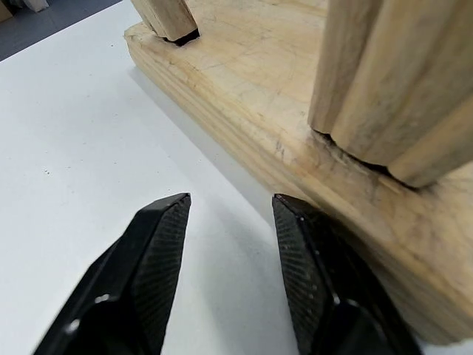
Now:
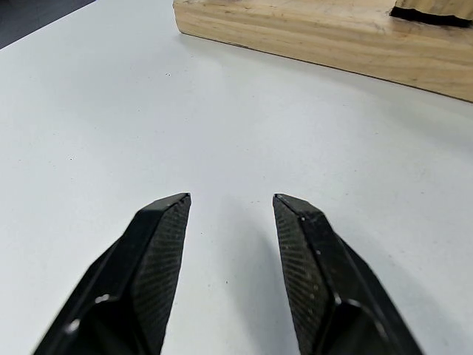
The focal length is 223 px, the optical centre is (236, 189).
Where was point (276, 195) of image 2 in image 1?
on the gripper
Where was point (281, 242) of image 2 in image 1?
on the gripper
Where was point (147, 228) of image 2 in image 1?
on the gripper
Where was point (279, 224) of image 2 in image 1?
on the gripper
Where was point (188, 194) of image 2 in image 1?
on the gripper
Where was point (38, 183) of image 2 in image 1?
out of view
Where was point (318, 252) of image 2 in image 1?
on the gripper
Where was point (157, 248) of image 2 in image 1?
on the gripper
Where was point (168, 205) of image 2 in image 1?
on the gripper
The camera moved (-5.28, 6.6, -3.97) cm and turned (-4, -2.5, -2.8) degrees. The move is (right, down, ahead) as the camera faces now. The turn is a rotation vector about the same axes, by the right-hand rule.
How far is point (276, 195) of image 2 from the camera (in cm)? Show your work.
Match in image 1: it moves with the camera, so can't triangulate
Depth ≈ 9.4 cm
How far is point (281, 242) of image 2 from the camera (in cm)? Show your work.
Match in image 1: it moves with the camera, so can't triangulate
Depth ≈ 8.5 cm
